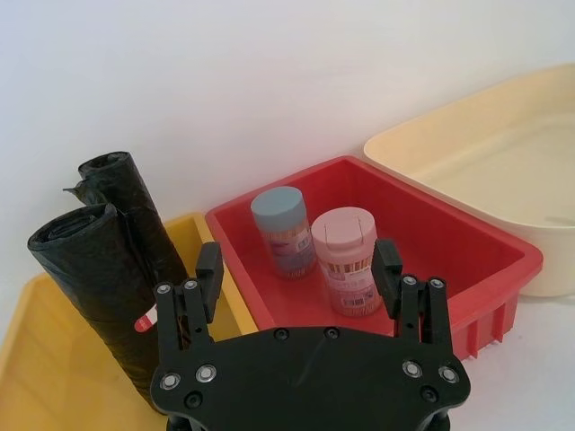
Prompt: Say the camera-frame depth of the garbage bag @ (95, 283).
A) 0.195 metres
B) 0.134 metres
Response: A)

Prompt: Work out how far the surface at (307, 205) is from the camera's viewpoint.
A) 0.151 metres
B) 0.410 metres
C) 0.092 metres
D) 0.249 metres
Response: B)

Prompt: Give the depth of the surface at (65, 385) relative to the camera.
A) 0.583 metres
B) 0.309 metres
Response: B)

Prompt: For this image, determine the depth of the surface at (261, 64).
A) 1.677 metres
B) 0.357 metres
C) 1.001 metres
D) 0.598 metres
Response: B)

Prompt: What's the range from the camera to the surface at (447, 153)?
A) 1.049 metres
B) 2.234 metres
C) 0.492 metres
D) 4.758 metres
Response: C)

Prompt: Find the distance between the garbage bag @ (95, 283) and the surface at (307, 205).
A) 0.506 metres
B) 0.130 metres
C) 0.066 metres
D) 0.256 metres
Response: D)

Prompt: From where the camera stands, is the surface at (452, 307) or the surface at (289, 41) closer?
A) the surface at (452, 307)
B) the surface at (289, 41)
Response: A)

